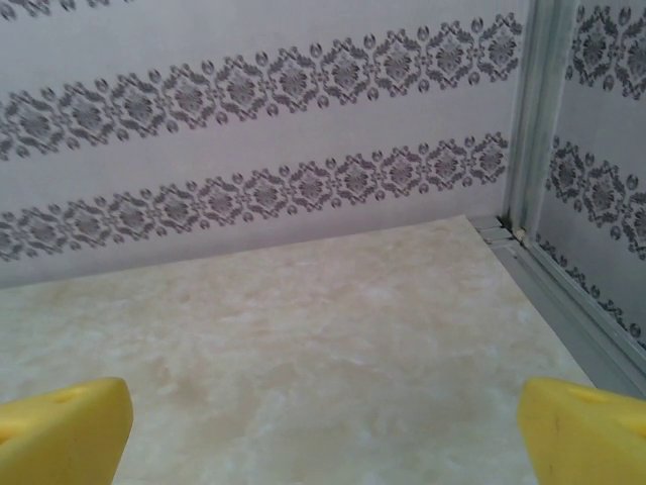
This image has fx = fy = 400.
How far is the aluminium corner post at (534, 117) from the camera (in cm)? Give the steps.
Real size ≈ 4.6 cm
Edge pixels: (515, 115), (556, 120)
Apparent size = √((556 - 515)² + (120 - 115)²) = 41 px
Depth = focal length × real size / apparent size = 400 × 4.6 / 41 = 44.9 cm
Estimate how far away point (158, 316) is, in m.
0.44
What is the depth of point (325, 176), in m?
0.48
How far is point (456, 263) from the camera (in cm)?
45.7
